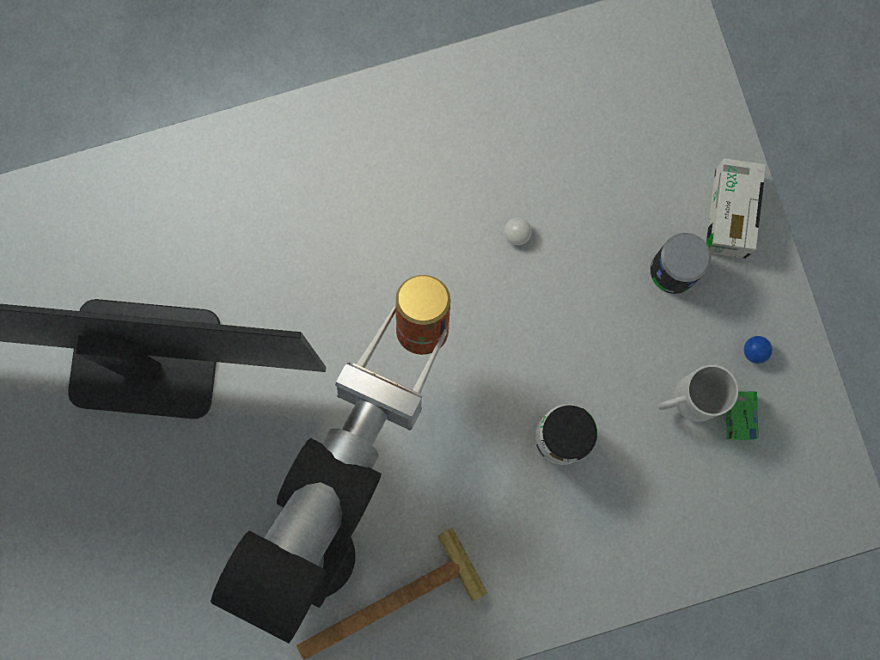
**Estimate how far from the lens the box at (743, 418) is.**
200 cm

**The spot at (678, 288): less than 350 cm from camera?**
Yes

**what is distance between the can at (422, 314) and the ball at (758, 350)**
56 cm

